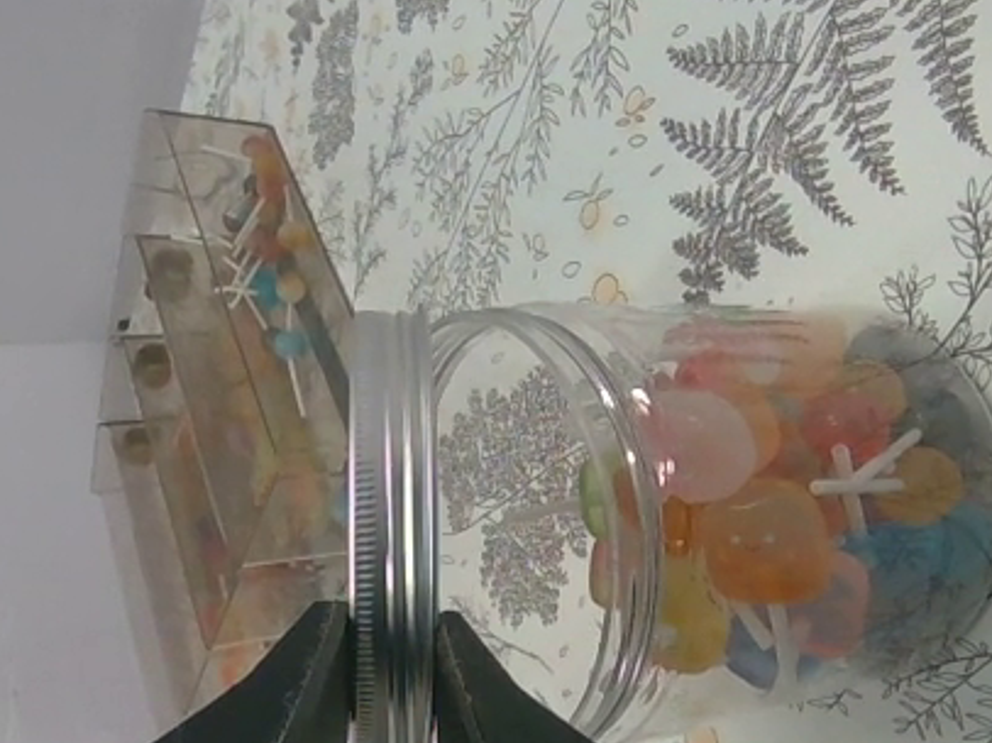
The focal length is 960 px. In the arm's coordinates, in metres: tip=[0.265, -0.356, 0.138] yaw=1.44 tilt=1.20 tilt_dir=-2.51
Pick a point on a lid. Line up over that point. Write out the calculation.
Lid: pixel (394, 499)
Spot straight below the gripper: (884, 559)
Offset right in the picture ≈ 0.010 m (measured in the arm's xy plane; from this camera angle, the point appears left of the landing spot)
Offset up in the picture ≈ 0.022 m
Picture right, in the arm's axes = (cos(yaw), sin(yaw)) = (cos(1.44), sin(1.44)) = (0.130, 0.991)
Picture up, in the arm's axes = (-sin(yaw), cos(yaw)) = (-0.991, 0.130)
Move = offset right × picture right + offset up × picture up = 0.010 × (0.130, 0.991) + 0.022 × (-0.991, 0.130) = (-0.021, 0.013) m
Target = tip + move = (0.265, -0.356) + (-0.021, 0.013) = (0.244, -0.343) m
Distance to move = √((-0.021)² + 0.013²) = 0.025 m
Lined up before moving (within 0.02 m)? 0.025 ≥ 0.02, so no
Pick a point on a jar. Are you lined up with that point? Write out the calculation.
Jar: pixel (692, 516)
Spot straight below the gripper: (884, 559)
Offset right in the picture ≈ 0.014 m (measured in the arm's xy plane; from this camera angle, the point appears left of the landing spot)
Offset up in the picture ≈ 0.016 m
Picture right, in the arm's axes = (cos(yaw), sin(yaw)) = (cos(1.44), sin(1.44)) = (0.130, 0.991)
Picture up, in the arm's axes = (-sin(yaw), cos(yaw)) = (-0.991, 0.130)
Move = offset right × picture right + offset up × picture up = 0.014 × (0.130, 0.991) + 0.016 × (-0.991, 0.130) = (-0.014, 0.016) m
Target = tip + move = (0.265, -0.356) + (-0.014, 0.016) = (0.251, -0.340) m
Distance to move = √((-0.014)² + 0.016²) = 0.021 m
Lined up (within 0.02 m)? 0.021 ≥ 0.02, so no
